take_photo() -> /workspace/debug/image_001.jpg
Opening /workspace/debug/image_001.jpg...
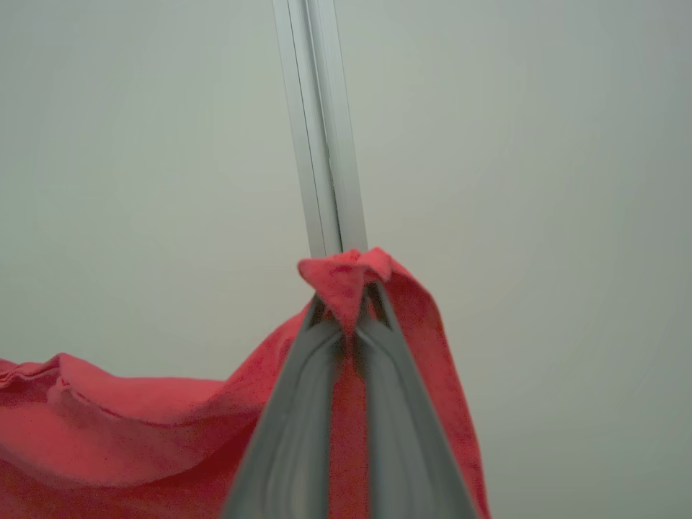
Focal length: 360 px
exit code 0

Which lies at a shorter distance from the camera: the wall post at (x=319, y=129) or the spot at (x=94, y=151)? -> the wall post at (x=319, y=129)
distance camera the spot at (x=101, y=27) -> 466 mm
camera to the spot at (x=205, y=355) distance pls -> 468 mm
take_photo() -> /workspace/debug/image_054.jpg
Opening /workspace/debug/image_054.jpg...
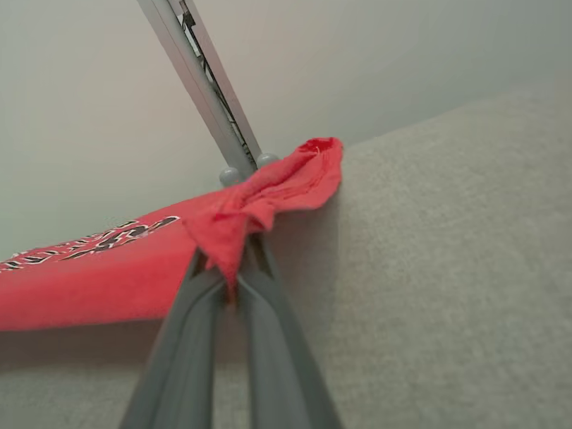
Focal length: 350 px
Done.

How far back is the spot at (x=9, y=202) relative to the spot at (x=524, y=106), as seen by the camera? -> 336 mm
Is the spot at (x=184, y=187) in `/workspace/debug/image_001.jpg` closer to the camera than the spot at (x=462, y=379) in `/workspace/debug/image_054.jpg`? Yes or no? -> no
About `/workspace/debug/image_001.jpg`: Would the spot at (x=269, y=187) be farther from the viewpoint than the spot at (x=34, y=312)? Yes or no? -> no
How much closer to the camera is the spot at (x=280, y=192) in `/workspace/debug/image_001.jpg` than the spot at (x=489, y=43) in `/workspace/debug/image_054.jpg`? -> 70 mm
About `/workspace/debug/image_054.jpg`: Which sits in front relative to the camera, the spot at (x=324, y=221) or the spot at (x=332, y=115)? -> the spot at (x=324, y=221)
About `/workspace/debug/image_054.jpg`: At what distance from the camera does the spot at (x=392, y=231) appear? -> 205 mm
